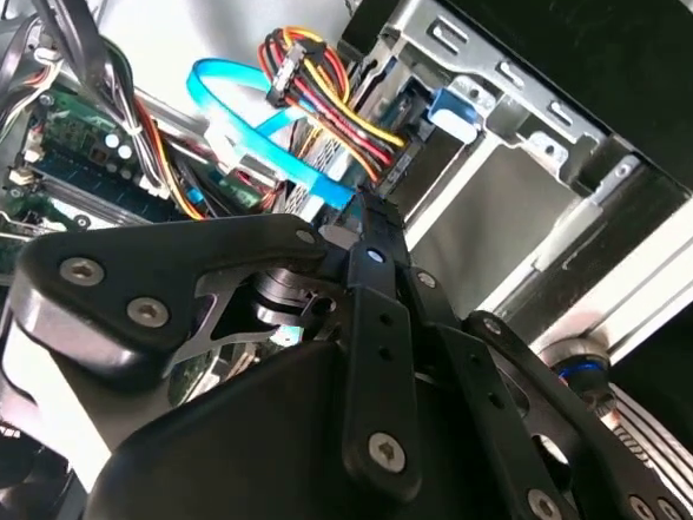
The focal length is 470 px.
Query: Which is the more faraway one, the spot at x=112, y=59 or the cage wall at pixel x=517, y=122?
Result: spot at x=112, y=59
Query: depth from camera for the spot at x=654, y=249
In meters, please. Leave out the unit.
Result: 0.390
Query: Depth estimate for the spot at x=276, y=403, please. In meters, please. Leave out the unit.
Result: 0.072
